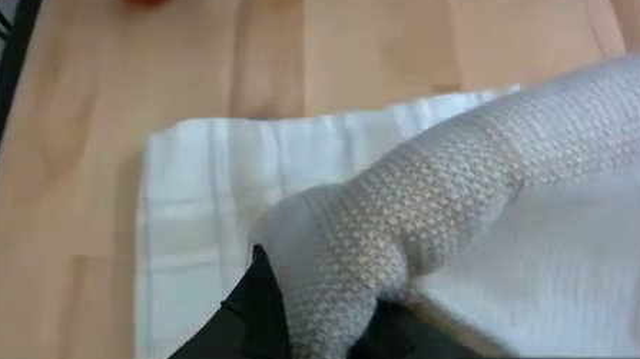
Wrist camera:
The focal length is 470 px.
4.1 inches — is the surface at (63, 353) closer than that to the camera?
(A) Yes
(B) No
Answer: (B) No
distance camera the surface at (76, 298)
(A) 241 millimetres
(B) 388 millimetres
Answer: (A) 241 millimetres
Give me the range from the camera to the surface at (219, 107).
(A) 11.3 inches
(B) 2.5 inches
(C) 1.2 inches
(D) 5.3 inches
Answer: (A) 11.3 inches
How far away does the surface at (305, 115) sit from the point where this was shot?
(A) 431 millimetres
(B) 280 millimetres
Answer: (B) 280 millimetres
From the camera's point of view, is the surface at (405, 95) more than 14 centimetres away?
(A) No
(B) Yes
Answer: (B) Yes
